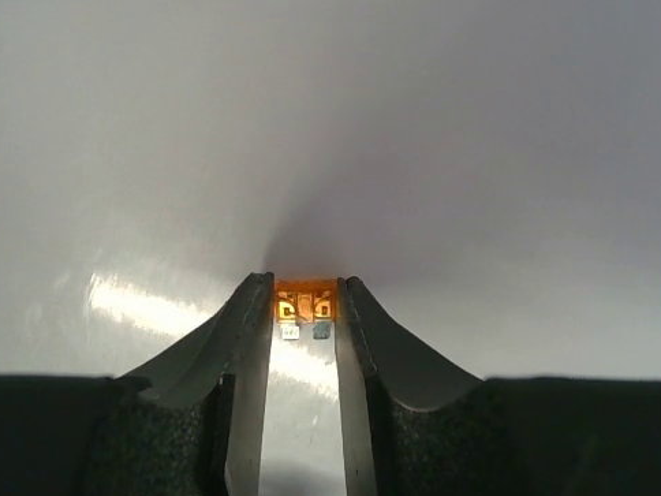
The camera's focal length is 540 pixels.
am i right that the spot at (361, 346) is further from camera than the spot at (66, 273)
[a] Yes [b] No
[b] No

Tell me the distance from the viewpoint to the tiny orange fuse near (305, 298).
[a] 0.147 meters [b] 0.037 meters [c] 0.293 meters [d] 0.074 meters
[a] 0.147 meters

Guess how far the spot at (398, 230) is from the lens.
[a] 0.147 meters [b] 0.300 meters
[a] 0.147 meters

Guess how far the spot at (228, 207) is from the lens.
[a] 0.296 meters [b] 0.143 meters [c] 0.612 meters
[b] 0.143 meters

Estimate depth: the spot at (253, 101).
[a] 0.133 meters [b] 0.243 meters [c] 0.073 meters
[a] 0.133 meters

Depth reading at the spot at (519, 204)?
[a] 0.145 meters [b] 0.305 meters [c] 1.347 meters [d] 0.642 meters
[a] 0.145 meters

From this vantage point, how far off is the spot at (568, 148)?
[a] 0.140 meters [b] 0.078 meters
[a] 0.140 meters

